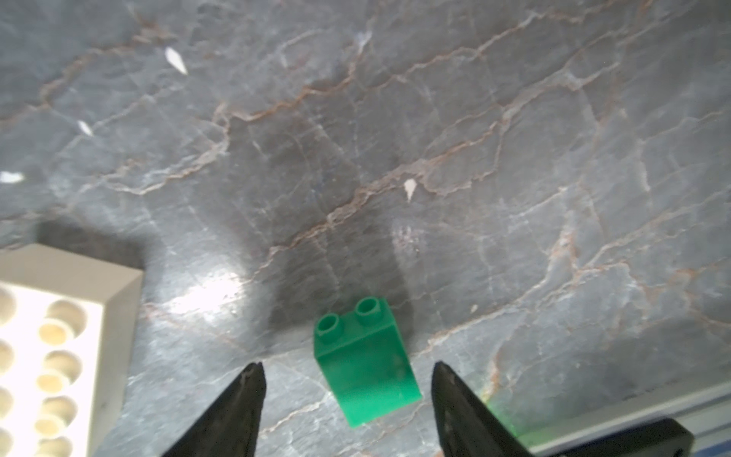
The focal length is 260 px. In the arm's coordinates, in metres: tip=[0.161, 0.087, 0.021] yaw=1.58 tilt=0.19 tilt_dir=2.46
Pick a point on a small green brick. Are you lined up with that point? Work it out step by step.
Small green brick: pixel (366, 360)
Spot straight below the gripper: (353, 374)
Offset right in the picture ≈ 0.004 m
Offset up in the picture ≈ 0.006 m
Picture right, in the arm's axes = (cos(yaw), sin(yaw)) = (cos(1.58), sin(1.58)) = (-0.009, 1.000)
Picture up, in the arm's axes = (-sin(yaw), cos(yaw)) = (-1.000, -0.009)
Move = offset right × picture right + offset up × picture up = 0.004 × (-0.009, 1.000) + 0.006 × (-1.000, -0.009) = (-0.006, 0.004) m
Goal = tip + move = (0.161, 0.087) + (-0.006, 0.004) = (0.155, 0.091) m
Distance to move = √((-0.006)² + 0.004²) = 0.007 m
Lined up (within 0.02 m)? 0.007 < 0.02, so yes
